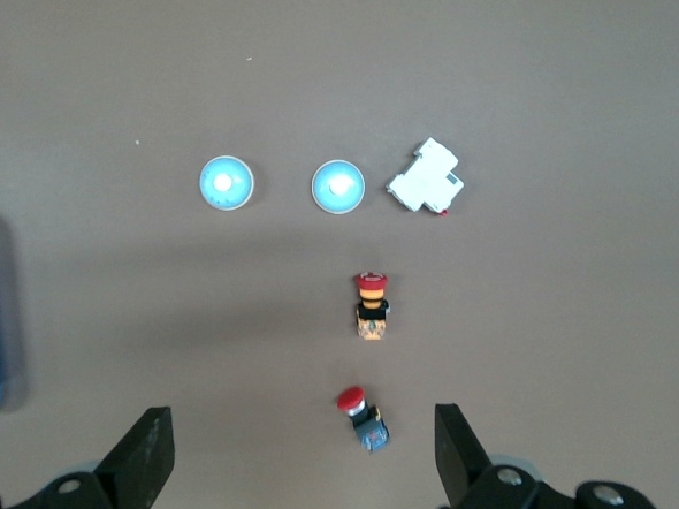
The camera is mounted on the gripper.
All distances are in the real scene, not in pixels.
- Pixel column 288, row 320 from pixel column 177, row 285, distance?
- About 14.6 cm
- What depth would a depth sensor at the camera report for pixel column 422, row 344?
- About 57.7 cm
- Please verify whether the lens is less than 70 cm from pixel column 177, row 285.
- Yes
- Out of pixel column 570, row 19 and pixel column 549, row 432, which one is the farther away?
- Pixel column 549, row 432
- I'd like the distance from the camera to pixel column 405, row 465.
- About 60.2 cm
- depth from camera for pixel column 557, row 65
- About 52.8 cm
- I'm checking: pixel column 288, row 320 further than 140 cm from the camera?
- No
